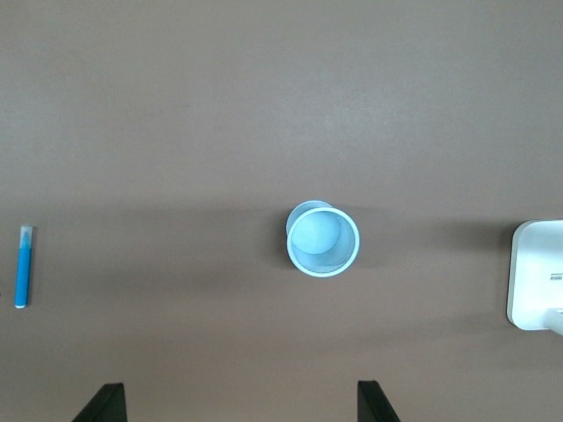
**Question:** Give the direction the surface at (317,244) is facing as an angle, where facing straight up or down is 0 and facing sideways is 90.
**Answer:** 2 degrees.

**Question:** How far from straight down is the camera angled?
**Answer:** 8 degrees.

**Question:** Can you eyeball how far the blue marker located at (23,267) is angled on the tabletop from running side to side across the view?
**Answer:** 79 degrees.

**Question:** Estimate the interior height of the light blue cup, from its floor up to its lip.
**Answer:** 9.3 centimeters.

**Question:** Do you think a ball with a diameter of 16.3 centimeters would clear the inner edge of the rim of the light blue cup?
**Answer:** Nope.

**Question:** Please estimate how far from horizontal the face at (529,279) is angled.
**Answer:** 1 degree.

